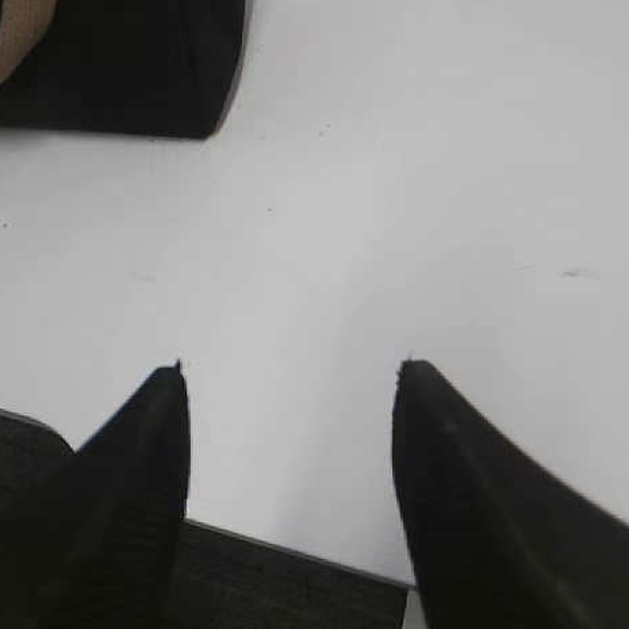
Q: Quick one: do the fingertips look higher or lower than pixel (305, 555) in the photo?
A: The fingertips are higher in the photo.
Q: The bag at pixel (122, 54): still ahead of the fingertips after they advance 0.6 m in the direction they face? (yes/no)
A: no
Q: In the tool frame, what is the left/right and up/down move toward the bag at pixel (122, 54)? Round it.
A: Go 9 cm to the left and 3 cm up.
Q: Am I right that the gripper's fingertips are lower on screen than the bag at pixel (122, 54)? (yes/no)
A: Yes.
